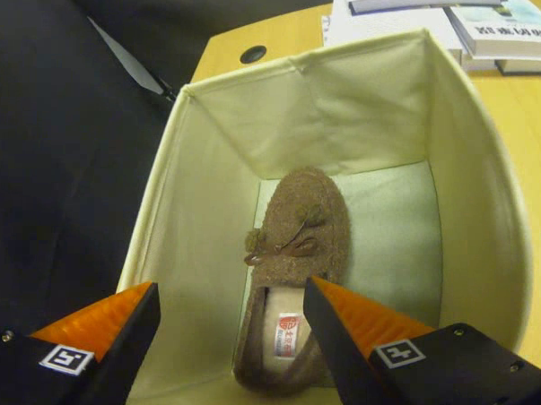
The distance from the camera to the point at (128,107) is 721 millimetres.
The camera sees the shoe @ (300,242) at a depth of 241 millimetres.
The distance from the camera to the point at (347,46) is 155 millimetres.
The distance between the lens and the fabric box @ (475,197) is 136 millimetres.
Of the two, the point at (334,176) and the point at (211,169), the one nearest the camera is the point at (211,169).
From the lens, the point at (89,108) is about 609 millimetres away.
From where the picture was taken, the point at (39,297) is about 482 millimetres away.
